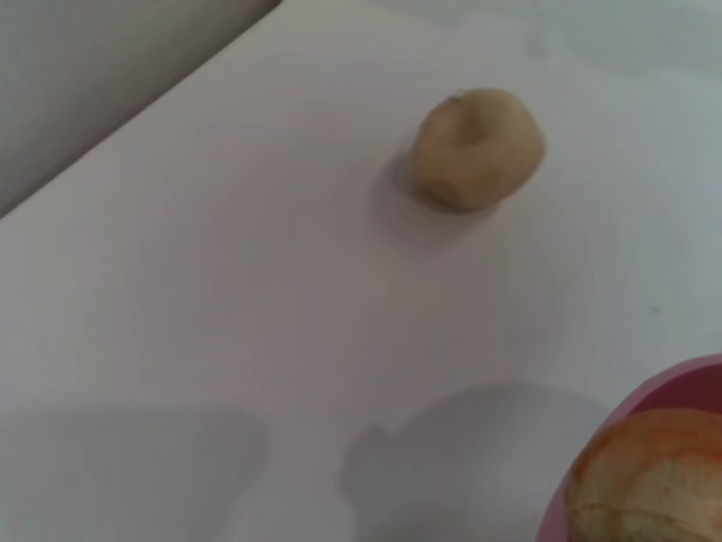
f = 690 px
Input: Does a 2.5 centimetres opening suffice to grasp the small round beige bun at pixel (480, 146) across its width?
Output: No.
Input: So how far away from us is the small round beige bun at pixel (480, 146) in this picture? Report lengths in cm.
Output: 31.0 centimetres.
